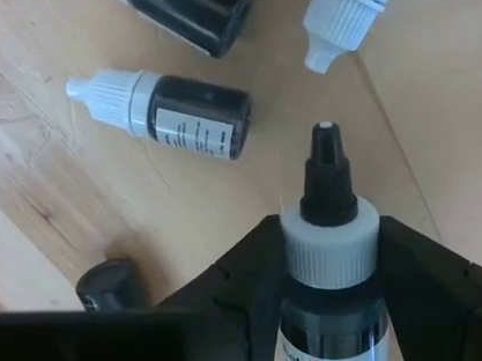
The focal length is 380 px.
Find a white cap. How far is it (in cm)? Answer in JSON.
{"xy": [113, 94], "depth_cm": 9.6}
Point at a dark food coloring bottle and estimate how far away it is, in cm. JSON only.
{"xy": [188, 112], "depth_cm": 9.4}
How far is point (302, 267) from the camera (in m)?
0.09
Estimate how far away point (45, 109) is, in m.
0.12
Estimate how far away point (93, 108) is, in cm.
9.9
